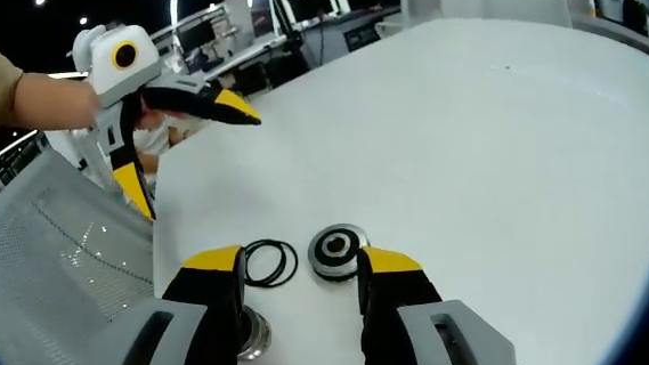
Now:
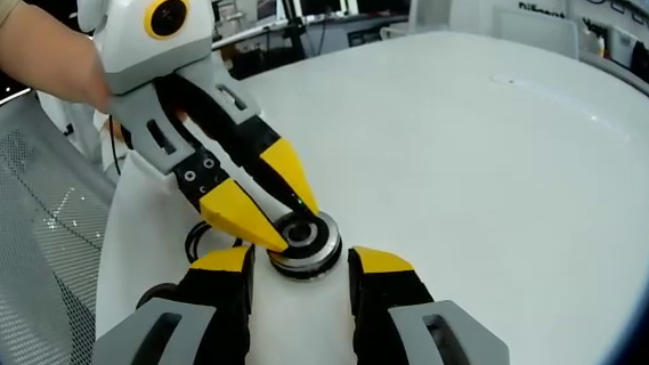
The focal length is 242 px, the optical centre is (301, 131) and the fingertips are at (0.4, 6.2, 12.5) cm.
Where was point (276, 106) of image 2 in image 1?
[286, 122]
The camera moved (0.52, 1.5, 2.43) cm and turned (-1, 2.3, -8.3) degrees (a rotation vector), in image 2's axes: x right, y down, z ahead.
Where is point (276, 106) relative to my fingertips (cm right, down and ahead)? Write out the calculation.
Same point in image 1: (286, 122)
Lens distortion: small
With the camera's turn undone = (286, 122) rotated by (1, -2.3, 8.3) degrees = (278, 115)
Shift in y = 115 - 106 = 9 px, too small to triangulate
Depth by eye ≈ 35.6 cm
Right of the camera = (x - centre x) × depth / focal length = (276 - 301) × 35.6 / 242 = -3.7 cm
Down from the camera = (y - centre y) × depth / focal length = (106 - 131) × 35.6 / 242 = -3.7 cm
Offset = (right, down, depth) - fingertips = (-3.7, -3.7, 35.6) - (0.4, 6.2, 12.5) = (-4.1, -9.9, 23.1) cm
Would the fingertips close on that exact spot? no
